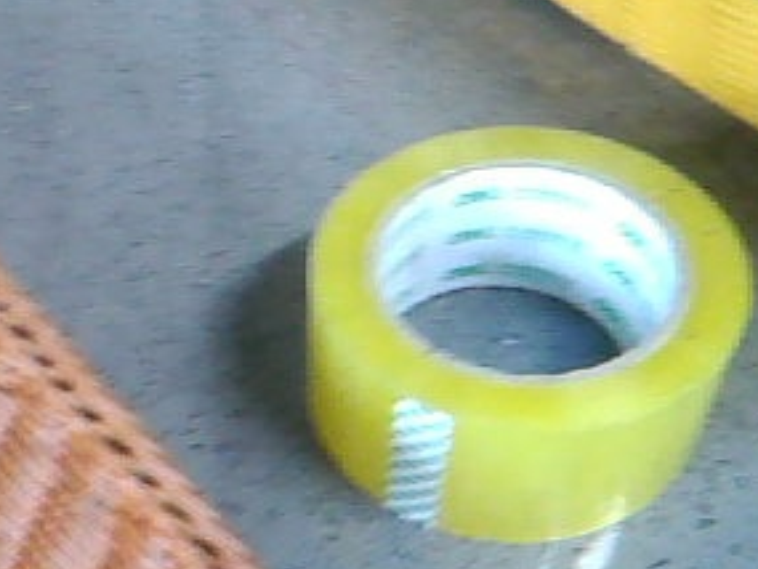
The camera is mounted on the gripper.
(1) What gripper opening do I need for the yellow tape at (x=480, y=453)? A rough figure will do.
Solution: about 10 cm
